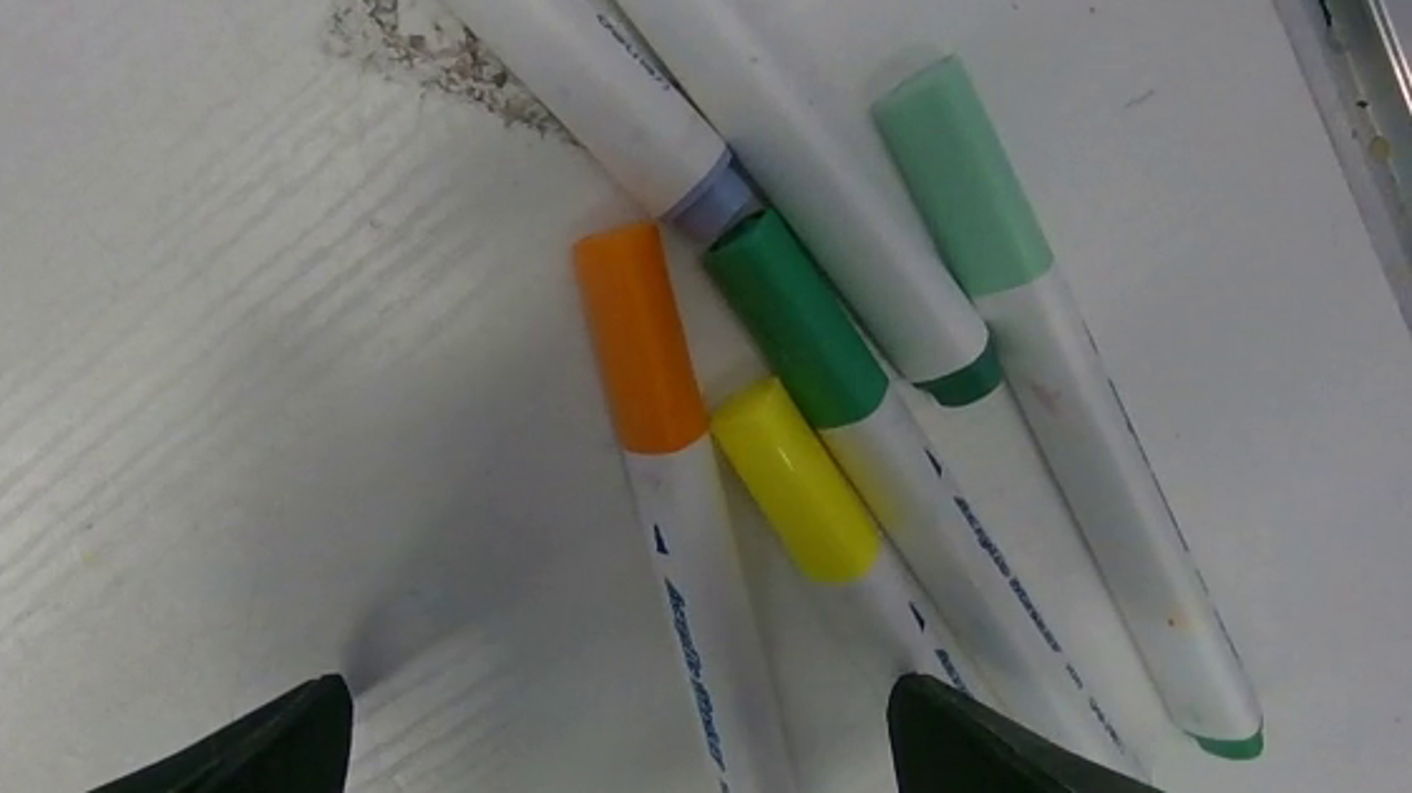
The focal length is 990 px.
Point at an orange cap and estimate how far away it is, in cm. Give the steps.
Location: (648, 376)
Edge pixels: (611, 233), (668, 452)
Apparent size = √((668 − 611)² + (452 − 233)²) = 226 px
True size ≈ 3.0 cm
Depth = focal length × true size ÷ apparent size = 990 × 3.0 ÷ 226 = 13.1 cm
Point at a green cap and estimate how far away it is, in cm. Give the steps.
Location: (935, 119)
Edge pixels: (911, 78), (1015, 285)
Apparent size = √((1015 − 911)² + (285 − 78)²) = 232 px
True size ≈ 3.1 cm
Depth = focal length × true size ÷ apparent size = 990 × 3.1 ÷ 232 = 13.2 cm
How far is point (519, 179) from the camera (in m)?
0.13
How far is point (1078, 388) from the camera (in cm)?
14.3
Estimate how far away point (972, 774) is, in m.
0.12
